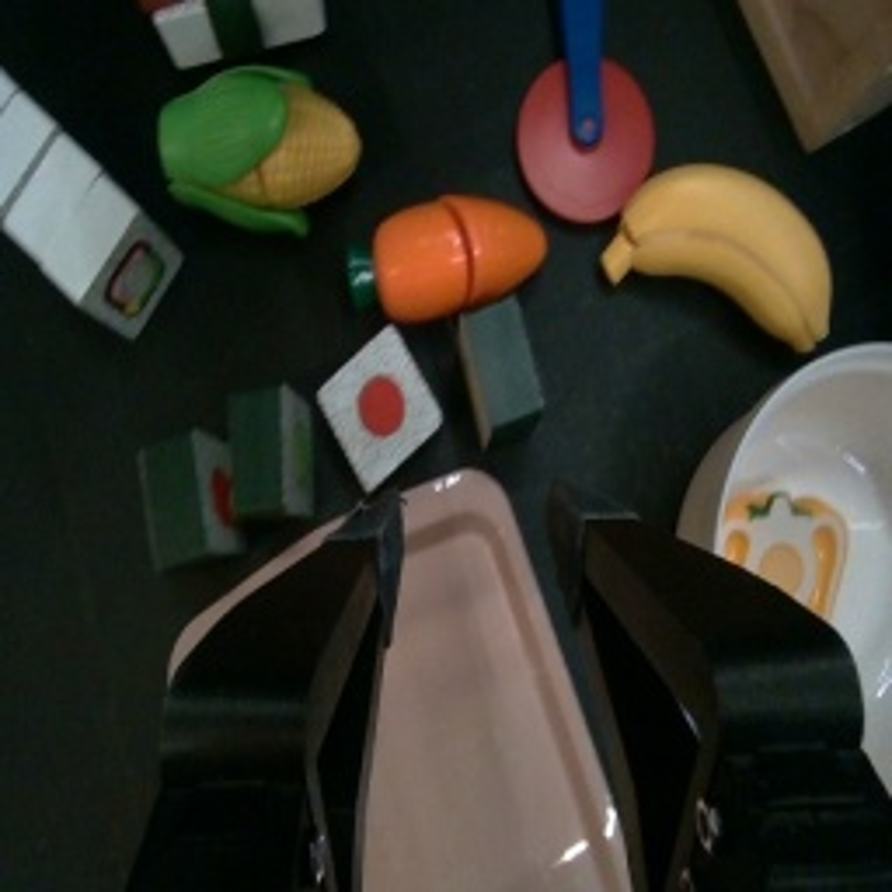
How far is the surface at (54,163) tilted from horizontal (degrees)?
2
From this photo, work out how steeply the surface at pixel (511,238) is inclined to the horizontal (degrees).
23
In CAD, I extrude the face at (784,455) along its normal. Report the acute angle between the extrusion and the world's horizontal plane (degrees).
72
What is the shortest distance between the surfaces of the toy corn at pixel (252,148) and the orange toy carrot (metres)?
0.029
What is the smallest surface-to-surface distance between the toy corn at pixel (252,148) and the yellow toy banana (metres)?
0.109
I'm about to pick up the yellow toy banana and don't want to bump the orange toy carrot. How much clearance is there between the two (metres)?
0.027
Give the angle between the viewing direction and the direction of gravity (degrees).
10
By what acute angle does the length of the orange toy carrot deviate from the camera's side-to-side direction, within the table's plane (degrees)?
10
